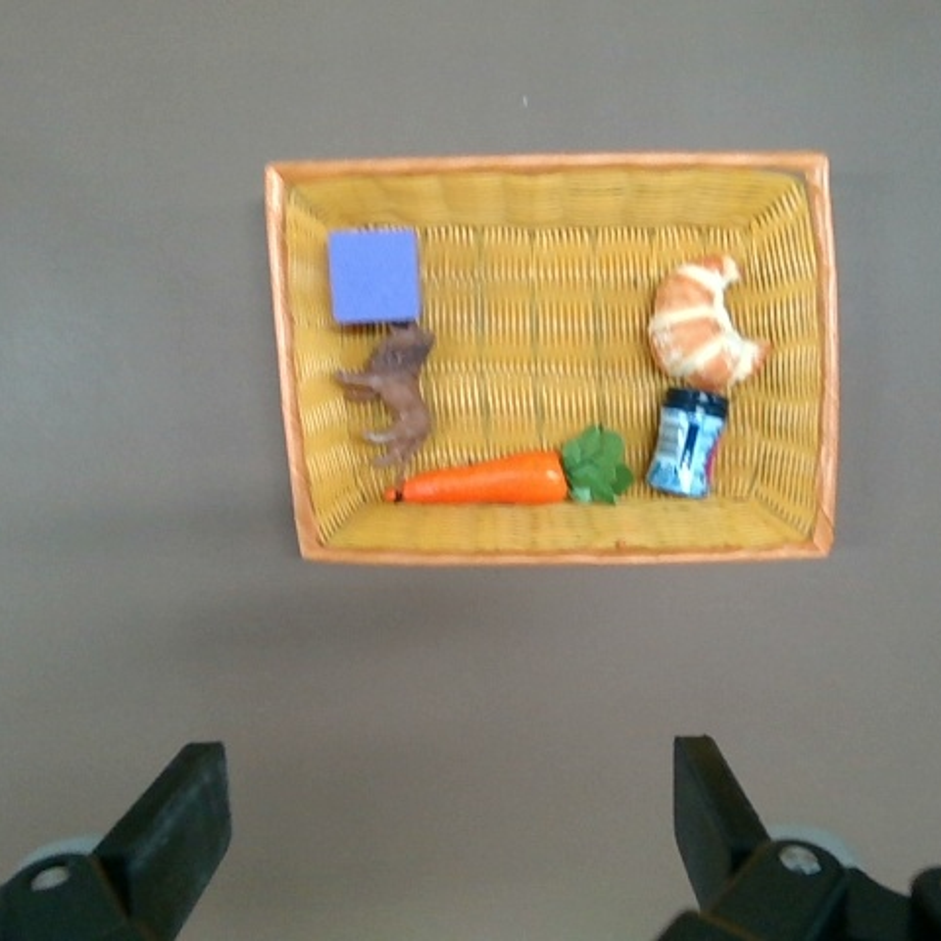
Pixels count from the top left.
How far does the hand need to go straight ahead to be even with the carrot near (x=520, y=479)? A rough figure will do. 0.42 metres
Shift the hand to face the carrot near (x=520, y=479): how much over and up or down? A rough figure will do. 0.03 metres right and 0.01 metres up
I want to point straight at the purple block. In my camera view, up or down? up
From the wrist camera's point of view, how high or low is the croissant near (x=698, y=347) relative to the gripper's aim? A rough figure will do. 0.11 metres up
what's the side-to-side gap from the fingers to the croissant near (x=698, y=347)
A rough figure will do. 0.16 metres right
For alignment with the purple block, would you move the gripper left or right? left
